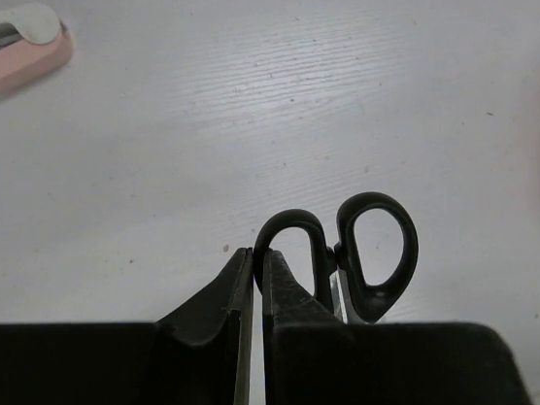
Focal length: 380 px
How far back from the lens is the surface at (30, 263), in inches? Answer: about 10.6 in
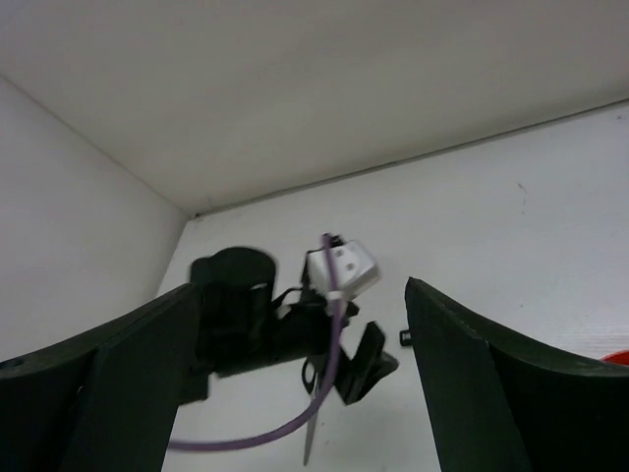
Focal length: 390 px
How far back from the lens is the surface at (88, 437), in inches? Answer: about 3.0 in
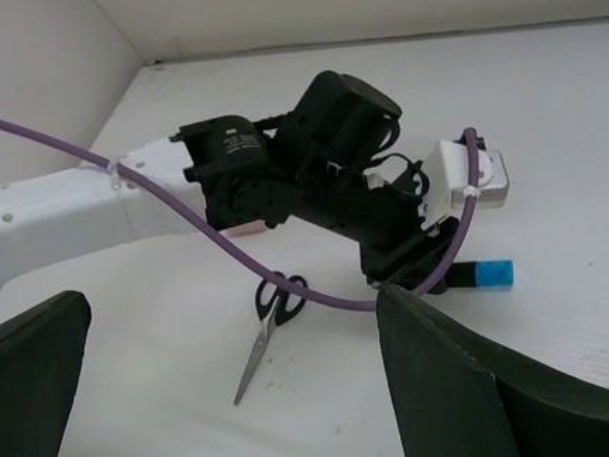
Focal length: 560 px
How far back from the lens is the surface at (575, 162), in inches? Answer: about 23.4 in
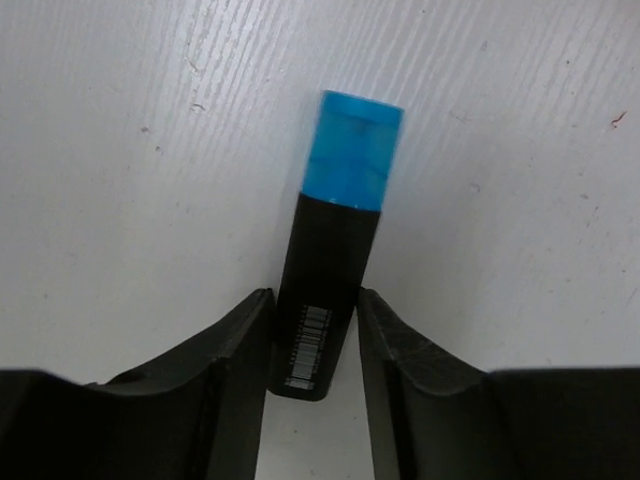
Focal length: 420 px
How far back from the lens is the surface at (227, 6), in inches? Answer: about 5.0 in
